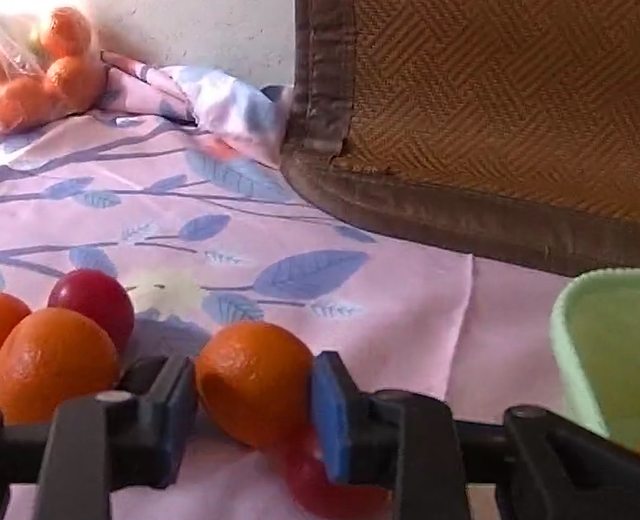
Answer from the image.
<question>depth of the pale green plastic basket @ (597, 332)
In inches, please. Digits only.</question>
<answer>7.0</answer>
<question>What's the range from the camera to the round orange mandarin @ (255, 386), in inches? Digits only.</question>
<answer>6.2</answer>
<question>Find the distance between the spot at pixel (17, 159) and the camera. In inches, please. Digits only.</question>
<answer>11.8</answer>
<question>The spot at pixel (231, 407) is how far from the camera, in inches? Digits only.</question>
<answer>6.3</answer>
<question>Give me the range from the camera to the spot at pixel (600, 447). In inches, please. Digits only.</question>
<answer>3.1</answer>
<question>Estimate depth: the spot at pixel (387, 12). In inches, please. Digits only.</question>
<answer>12.6</answer>
<question>camera to the spot at pixel (19, 32) distance pls
In inches, please. Digits only.</question>
<answer>13.9</answer>
<question>Along the viewing direction, how far away is the spot at pixel (422, 317), in inches? Digits only.</question>
<answer>8.9</answer>
